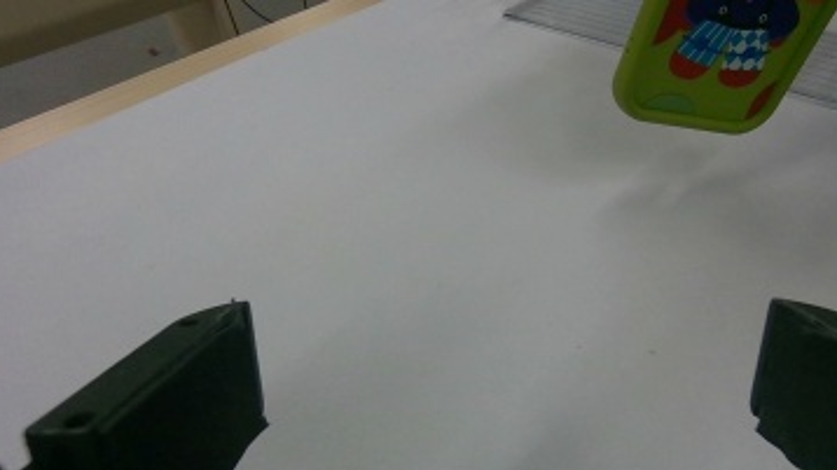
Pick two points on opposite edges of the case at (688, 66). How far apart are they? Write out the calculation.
True span: about 7.7 cm
Edge pixels: (618, 66), (800, 66)
Span in the image = 800 - 618 = 182 px
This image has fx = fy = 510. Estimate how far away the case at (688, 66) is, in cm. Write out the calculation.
Distance from the camera = focal length * true span / span in the image = 510 * 7.7 / 182 = 21.6 cm
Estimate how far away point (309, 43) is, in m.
0.376
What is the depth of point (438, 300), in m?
0.213
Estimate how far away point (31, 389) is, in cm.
19.0
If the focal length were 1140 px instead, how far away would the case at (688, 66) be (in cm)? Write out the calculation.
Distance from the camera = focal length * true span / span in the image = 1140 * 7.7 / 182 = 48.2 cm
